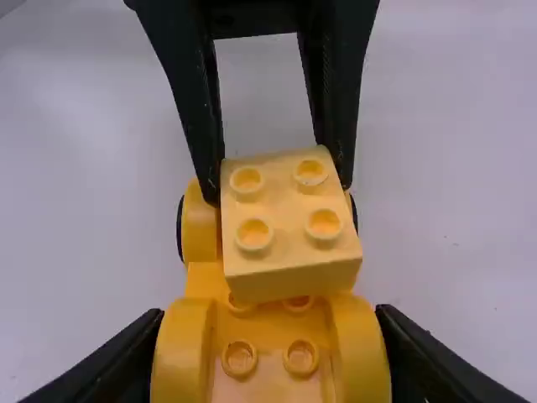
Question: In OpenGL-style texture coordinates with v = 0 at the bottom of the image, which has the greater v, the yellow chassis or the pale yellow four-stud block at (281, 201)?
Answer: the pale yellow four-stud block

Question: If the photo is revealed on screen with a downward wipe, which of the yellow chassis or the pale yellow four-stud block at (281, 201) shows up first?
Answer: the pale yellow four-stud block

